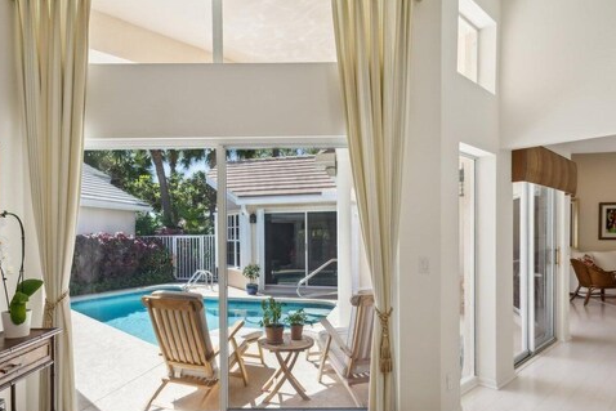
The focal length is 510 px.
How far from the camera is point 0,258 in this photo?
2.83 metres

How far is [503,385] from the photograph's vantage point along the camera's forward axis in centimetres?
462

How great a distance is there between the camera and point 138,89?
3.58m

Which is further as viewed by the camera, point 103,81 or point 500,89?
point 500,89

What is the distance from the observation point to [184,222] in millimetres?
3710

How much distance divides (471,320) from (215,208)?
2.54 metres

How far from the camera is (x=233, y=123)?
11.9 ft

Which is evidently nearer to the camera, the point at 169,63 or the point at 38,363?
the point at 38,363

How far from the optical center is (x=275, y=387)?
3775 mm

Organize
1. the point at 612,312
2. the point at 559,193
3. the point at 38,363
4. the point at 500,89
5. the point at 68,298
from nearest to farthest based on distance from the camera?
the point at 38,363 → the point at 68,298 → the point at 500,89 → the point at 559,193 → the point at 612,312

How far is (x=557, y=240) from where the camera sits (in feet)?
21.4

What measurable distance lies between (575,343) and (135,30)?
19.7 ft

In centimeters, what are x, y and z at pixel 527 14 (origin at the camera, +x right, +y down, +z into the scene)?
(194, -169, 468)

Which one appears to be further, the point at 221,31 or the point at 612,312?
the point at 612,312

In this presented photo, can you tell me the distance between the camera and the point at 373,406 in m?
3.50

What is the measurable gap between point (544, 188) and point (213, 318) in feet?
14.2

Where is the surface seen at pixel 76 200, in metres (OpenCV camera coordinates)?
(-1.59, -0.04, 3.41)

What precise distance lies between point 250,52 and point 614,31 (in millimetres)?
2980

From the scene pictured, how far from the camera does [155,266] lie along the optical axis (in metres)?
3.68

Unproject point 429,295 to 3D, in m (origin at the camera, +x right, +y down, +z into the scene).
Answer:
(0.85, 0.64, 3.66)

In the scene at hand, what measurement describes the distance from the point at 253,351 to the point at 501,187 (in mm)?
2655

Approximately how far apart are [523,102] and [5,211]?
13.8 ft

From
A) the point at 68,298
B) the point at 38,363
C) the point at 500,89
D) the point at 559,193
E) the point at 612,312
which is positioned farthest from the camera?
the point at 612,312
